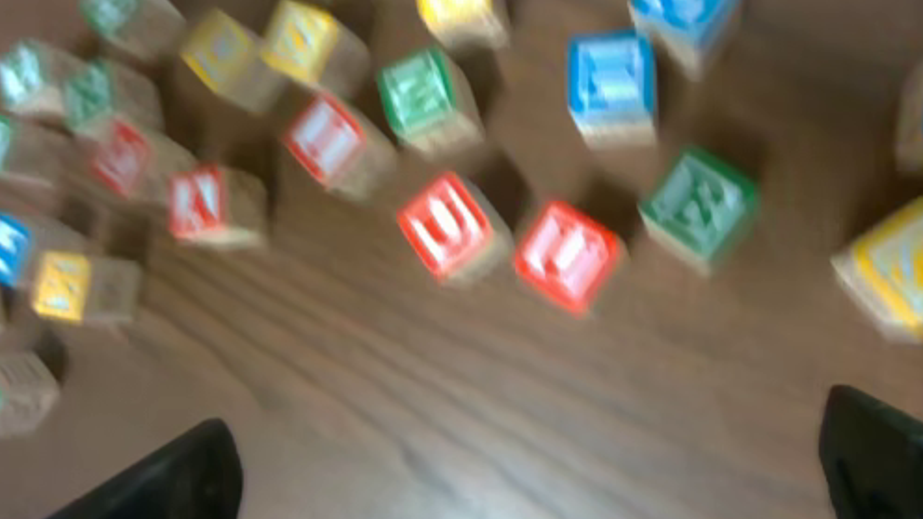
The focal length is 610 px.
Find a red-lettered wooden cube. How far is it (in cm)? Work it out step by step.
Pixel: (572, 250)
Opposite edges: (543, 295), (592, 220)
Size in pixels = sqrt((592 - 543)**2 + (295 - 220)**2) = 90 px
Real size ~ 3.2 cm
Distance from the camera = focal length * real size / size in pixels = 610 * 3.2 / 90 = 21.7 cm
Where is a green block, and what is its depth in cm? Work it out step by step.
Pixel: (698, 207)
Opposite edges: (667, 175), (740, 233)
Size in pixels = sqrt((740 - 667)**2 + (233 - 175)**2) = 93 px
Real size ~ 3.2 cm
Distance from the camera = focal length * real size / size in pixels = 610 * 3.2 / 93 = 21.0 cm
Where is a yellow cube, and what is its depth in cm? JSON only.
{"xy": [914, 268], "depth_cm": 18.6}
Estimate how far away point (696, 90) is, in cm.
24.3
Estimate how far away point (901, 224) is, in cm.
18.8
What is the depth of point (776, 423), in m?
0.218
